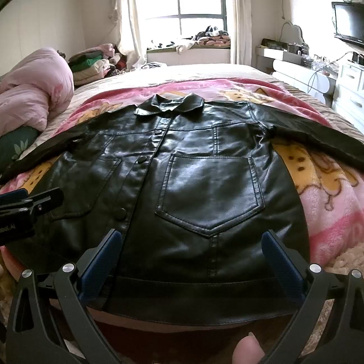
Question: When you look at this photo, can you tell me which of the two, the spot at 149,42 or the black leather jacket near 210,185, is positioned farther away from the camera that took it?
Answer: spot at 149,42

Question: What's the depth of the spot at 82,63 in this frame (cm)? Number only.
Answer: 144.9

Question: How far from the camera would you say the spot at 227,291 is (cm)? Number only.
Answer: 12.9

